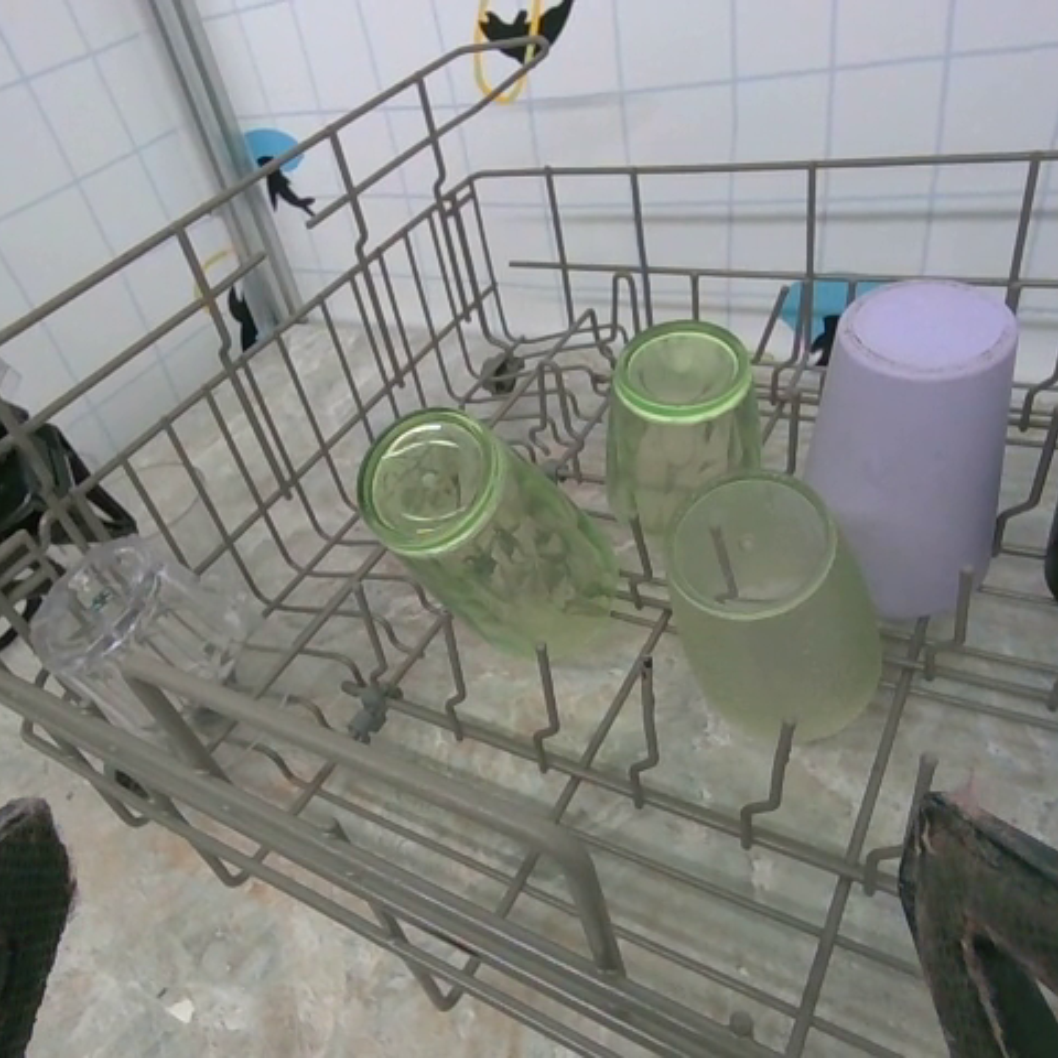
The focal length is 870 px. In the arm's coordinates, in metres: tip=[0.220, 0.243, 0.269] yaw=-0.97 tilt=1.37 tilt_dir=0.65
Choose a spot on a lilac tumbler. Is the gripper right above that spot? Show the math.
Lilac tumbler: at (909, 441)
Going straight down, the gripper lands: below the picture
Offset right in the picture ≈ 0.141 m
Offset up in the picture ≈ 0.236 m
Picture right, in the arm's axes = (cos(yaw), sin(yaw)) = (cos(-0.97), sin(-0.97)) = (0.565, -0.825)
Picture up, in the arm's axes = (-sin(yaw), cos(yaw)) = (0.825, 0.565)
Move = offset right × picture right + offset up × picture up = 0.141 × (0.565, -0.825) + 0.236 × (0.825, 0.565) = (0.274, 0.017) m
Goal = tip + move = (0.220, 0.243) + (0.274, 0.017) = (0.494, 0.260) m
Length of the move = √(0.274² + 0.017²) = 0.275 m
Lined up (within 0.02 m)? 0.275 ≥ 0.02, so no
